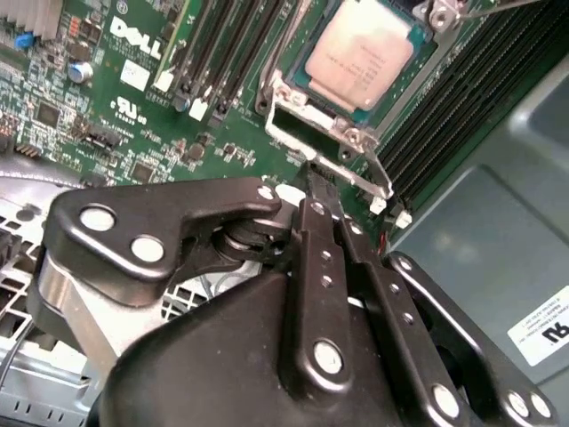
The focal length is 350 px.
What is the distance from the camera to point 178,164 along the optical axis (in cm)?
21.3

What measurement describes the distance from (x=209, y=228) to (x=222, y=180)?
1.8 centimetres

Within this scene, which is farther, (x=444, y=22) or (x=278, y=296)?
(x=444, y=22)

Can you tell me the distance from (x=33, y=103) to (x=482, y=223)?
25.2 centimetres

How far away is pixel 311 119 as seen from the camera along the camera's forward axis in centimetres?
19.2

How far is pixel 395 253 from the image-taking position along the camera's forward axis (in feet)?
0.411

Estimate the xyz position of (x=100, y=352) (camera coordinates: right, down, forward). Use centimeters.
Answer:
(-3.4, 2.7, 6.6)

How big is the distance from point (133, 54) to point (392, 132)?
14.6cm

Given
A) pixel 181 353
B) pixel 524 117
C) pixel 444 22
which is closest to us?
pixel 181 353

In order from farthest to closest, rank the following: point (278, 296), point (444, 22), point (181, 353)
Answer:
point (444, 22) > point (278, 296) > point (181, 353)

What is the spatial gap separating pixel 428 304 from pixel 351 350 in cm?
5.0

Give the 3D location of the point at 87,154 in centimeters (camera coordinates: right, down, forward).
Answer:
(-11.8, -3.4, 21.0)

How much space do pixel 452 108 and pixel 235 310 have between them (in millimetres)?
174

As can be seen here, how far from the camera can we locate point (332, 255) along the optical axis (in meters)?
0.097

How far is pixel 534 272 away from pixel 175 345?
0.491ft

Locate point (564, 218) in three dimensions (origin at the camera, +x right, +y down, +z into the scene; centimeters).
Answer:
(11.6, 0.3, 14.4)

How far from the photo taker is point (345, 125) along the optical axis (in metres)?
0.196

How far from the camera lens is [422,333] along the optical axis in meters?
0.084

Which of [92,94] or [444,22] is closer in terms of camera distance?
[444,22]

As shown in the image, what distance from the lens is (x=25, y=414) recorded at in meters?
0.213

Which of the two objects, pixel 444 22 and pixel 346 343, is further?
pixel 444 22

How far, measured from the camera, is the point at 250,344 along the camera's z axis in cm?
6.7

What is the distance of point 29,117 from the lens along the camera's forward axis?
19.8 centimetres
